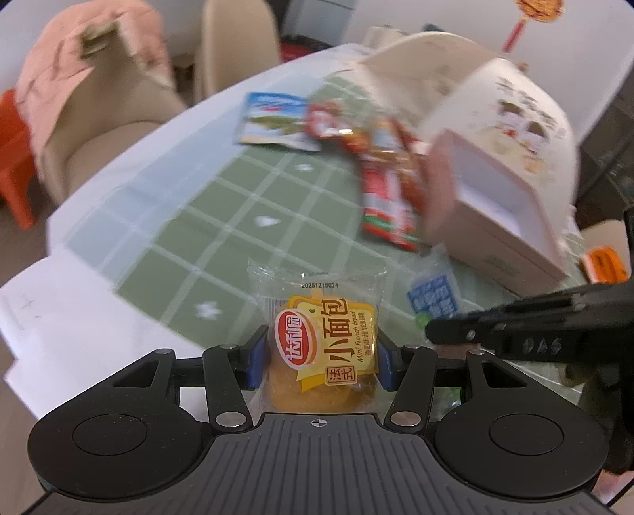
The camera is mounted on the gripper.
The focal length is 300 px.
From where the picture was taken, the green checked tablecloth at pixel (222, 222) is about 24.5 cm away.
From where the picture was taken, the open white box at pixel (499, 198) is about 43.1 cm away.
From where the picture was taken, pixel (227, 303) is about 20.5 cm away.
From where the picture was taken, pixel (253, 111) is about 34.3 cm away.
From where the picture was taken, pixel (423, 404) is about 6.4 cm away.
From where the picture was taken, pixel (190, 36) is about 170.8 cm away.
